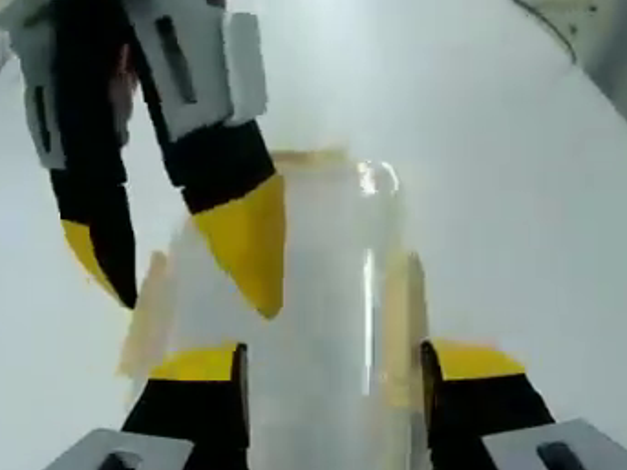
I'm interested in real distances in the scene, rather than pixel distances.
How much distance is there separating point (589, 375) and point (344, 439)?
134mm

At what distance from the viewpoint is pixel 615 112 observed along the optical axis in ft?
0.80

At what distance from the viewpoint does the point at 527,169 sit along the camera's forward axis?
9.50 inches

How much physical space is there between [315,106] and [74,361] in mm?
292

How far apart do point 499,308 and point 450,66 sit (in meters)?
0.23

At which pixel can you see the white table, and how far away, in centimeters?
(562, 235), 20.8 centimeters

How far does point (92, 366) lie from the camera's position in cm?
23.4

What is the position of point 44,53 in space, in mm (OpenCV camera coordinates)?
(-100, -59, 105)

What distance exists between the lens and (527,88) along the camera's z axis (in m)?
0.28

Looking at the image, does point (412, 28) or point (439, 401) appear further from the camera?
point (412, 28)

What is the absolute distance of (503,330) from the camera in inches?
7.52

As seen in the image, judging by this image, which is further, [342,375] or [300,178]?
[300,178]

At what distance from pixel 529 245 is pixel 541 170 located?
0.208 ft

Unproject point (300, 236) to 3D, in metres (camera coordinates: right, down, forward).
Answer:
(-0.008, 0.001, 0.257)

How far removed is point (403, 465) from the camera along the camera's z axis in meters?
0.17

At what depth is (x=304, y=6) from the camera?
45.8cm

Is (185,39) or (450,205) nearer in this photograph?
(185,39)

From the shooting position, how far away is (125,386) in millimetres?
222
